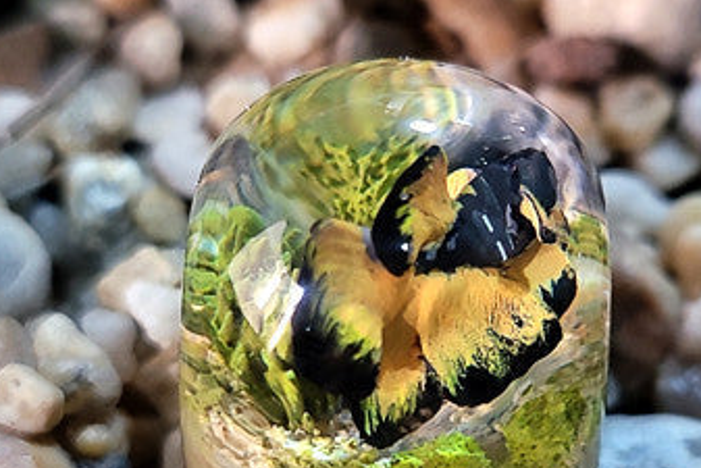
The true length of the yellow and black fish at [435, 292], not its pixel size, is 11 mm.
The range from the camera to the tiny green foliage at [227, 313] is 75 mm.
The yellow and black fish at [435, 292] appears at a camera distance of 74 mm.
